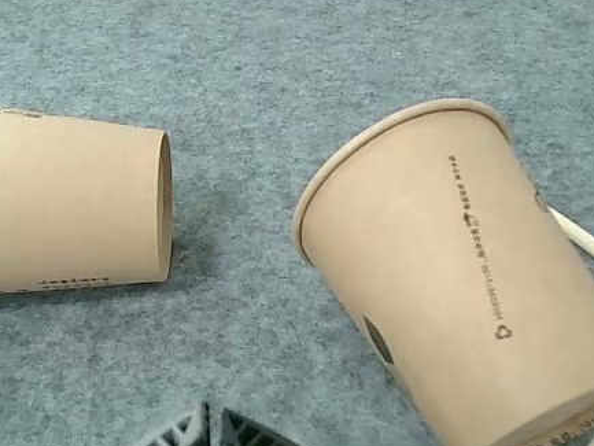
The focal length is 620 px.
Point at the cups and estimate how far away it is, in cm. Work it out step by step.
Position in the image: (14, 195)
Edge pixels: (12, 110), (12, 291)
Size in pixels = 291 - 110 = 181 px
Real size ≈ 5.8 cm
Depth = focal length · real size / size in pixels = 620 · 5.8 / 181 = 19.9 cm
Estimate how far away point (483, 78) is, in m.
0.29
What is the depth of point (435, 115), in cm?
16.7
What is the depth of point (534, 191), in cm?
16.9
